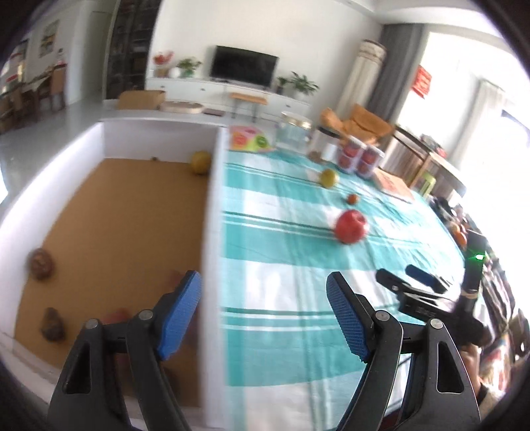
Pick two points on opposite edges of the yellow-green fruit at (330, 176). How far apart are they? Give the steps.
Actual size ≈ 5.5 cm
Endpoints: (321, 186), (336, 171)
Size in the image = √((336 - 321)² + (186 - 171)²) = 21 px
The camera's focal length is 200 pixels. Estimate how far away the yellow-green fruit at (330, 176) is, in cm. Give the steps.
Distance = focal length · actual size / size in the image = 200 · 5.5 / 21 = 52.4 cm
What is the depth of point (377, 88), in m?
2.06
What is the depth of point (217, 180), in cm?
24.2
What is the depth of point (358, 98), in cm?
222.0
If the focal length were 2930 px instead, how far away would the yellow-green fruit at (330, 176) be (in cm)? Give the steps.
Distance = focal length · actual size / size in the image = 2930 · 5.5 / 21 = 767.4 cm
